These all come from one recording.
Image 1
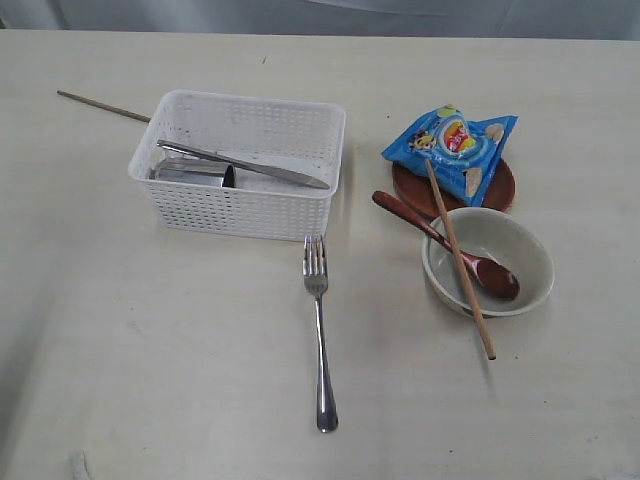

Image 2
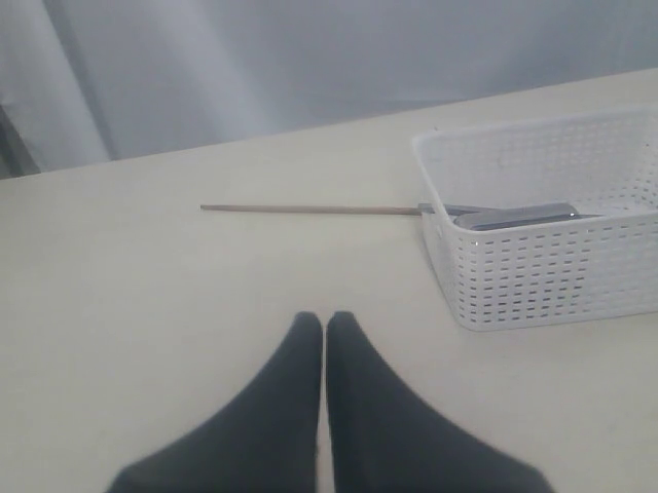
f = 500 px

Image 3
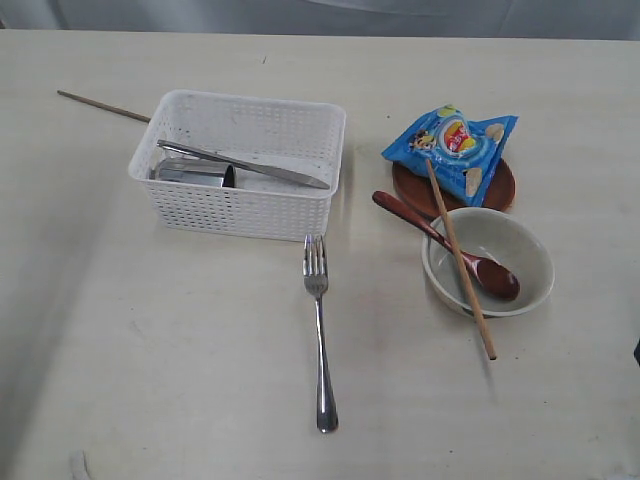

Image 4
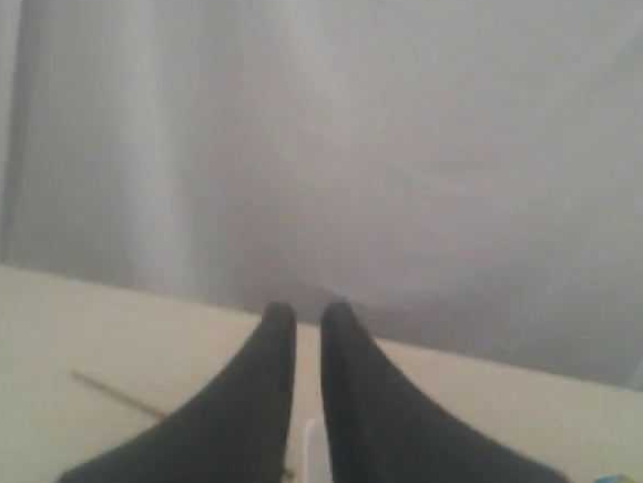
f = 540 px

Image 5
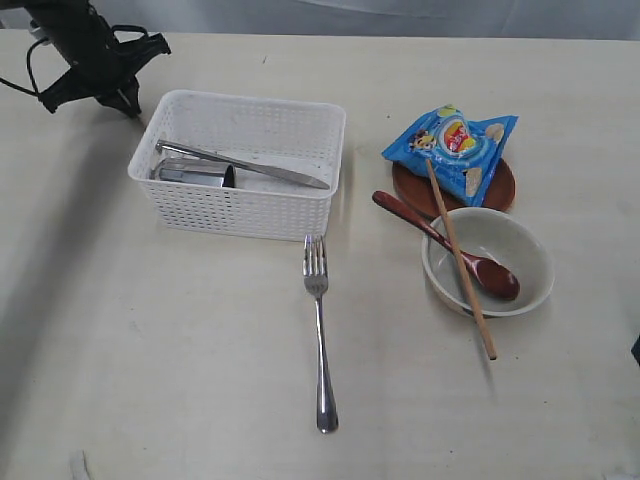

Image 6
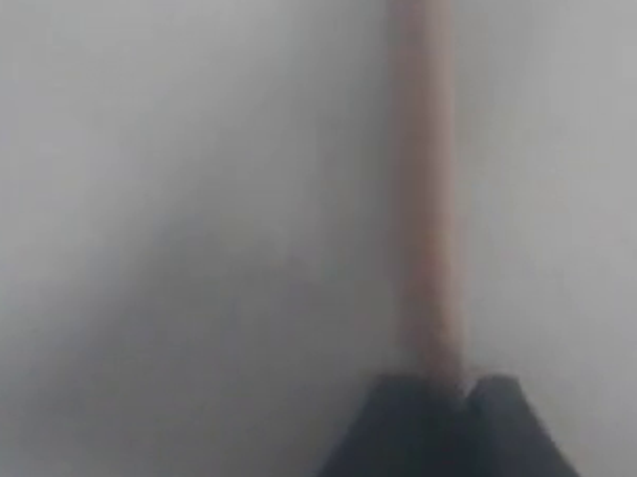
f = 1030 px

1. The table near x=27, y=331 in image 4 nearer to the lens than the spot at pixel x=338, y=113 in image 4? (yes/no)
Yes
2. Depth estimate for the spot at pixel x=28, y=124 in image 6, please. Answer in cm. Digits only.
12.6
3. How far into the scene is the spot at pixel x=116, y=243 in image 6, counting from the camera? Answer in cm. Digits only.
12.8
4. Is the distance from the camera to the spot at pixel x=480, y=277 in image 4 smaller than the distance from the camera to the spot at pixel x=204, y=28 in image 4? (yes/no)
No
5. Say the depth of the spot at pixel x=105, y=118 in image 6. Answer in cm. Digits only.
12.7
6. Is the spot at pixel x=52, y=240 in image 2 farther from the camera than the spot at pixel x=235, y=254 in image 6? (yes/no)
Yes
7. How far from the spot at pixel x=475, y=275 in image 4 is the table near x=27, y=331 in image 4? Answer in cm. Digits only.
66.2
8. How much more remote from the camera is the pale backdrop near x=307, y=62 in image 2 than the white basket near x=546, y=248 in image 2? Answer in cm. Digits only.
46.1
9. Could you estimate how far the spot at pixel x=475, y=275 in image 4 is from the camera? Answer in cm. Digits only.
92.3
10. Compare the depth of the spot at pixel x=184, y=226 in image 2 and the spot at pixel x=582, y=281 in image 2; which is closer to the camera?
spot at pixel x=582, y=281 in image 2
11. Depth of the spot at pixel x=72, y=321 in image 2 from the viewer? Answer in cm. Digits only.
43.3
